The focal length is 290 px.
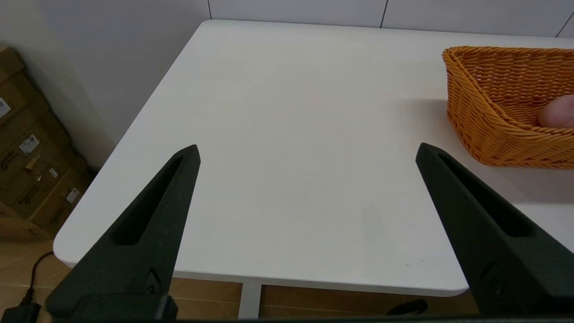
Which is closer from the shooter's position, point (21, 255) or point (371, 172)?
point (371, 172)

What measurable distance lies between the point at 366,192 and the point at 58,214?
121.2 cm

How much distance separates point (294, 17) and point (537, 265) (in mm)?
699

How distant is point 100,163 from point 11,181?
314 millimetres

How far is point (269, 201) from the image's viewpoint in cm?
32.6

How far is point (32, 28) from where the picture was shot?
78.0cm

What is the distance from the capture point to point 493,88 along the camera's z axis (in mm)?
456

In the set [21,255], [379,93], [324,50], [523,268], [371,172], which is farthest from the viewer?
[21,255]

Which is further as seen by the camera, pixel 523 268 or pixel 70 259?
pixel 70 259

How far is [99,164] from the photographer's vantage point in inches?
47.23

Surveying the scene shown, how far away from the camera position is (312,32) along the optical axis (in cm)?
64.1

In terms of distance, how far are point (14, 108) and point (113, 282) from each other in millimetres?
1154

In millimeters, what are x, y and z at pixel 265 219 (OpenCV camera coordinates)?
(-28, 58, 310)

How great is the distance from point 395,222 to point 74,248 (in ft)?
1.074

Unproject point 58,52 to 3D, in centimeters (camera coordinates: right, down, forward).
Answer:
(-67.2, -32.6, 82.4)

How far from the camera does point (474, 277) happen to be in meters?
0.085

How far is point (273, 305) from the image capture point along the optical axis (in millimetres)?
874

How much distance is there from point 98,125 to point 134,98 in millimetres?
286

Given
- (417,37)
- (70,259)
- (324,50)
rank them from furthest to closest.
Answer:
(417,37) → (324,50) → (70,259)

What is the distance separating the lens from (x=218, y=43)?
0.586 meters

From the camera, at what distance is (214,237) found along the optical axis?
0.293m

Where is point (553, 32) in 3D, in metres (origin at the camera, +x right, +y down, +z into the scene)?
(0.602, -0.307, 0.661)

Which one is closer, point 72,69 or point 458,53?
point 458,53
